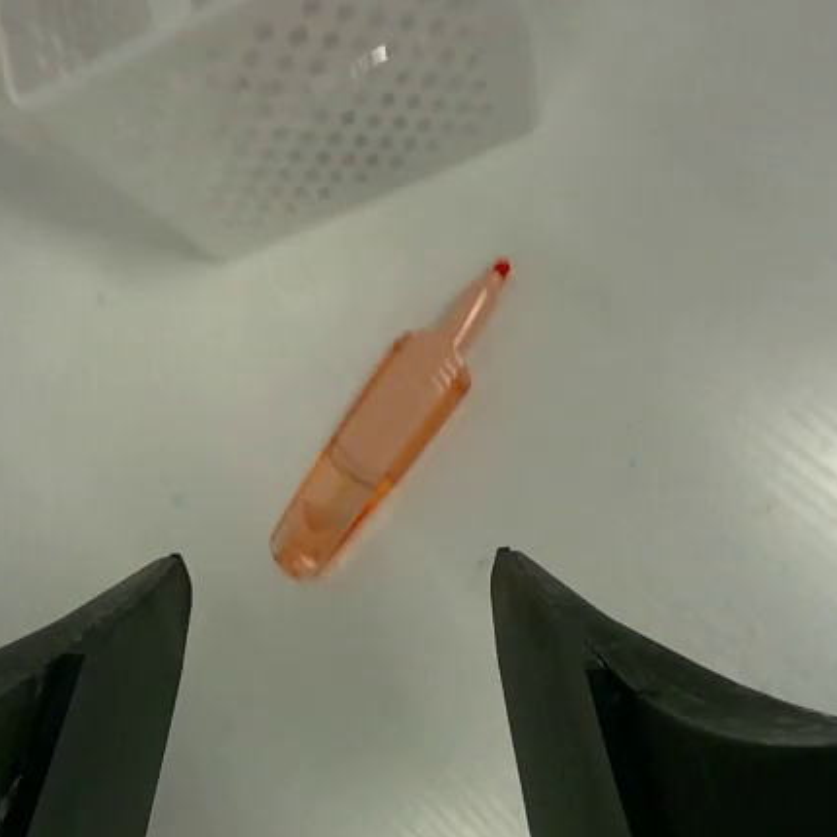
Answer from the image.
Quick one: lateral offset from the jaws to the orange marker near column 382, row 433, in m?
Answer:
right 0.011
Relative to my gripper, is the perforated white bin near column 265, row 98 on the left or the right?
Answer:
left
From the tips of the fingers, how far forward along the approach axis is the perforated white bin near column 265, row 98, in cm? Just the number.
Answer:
11.2
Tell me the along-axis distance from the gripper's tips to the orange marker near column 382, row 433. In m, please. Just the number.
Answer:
0.083
